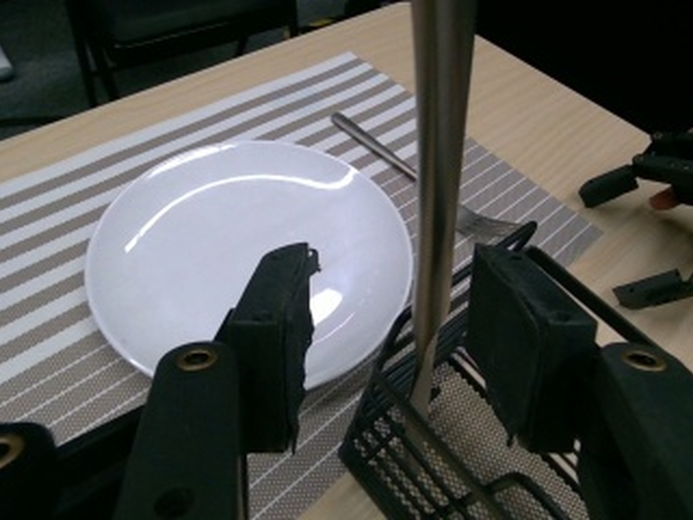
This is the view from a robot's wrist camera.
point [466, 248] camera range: 33.8 cm
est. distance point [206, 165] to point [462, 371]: 22.7 cm
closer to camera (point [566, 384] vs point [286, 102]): Point [566, 384]
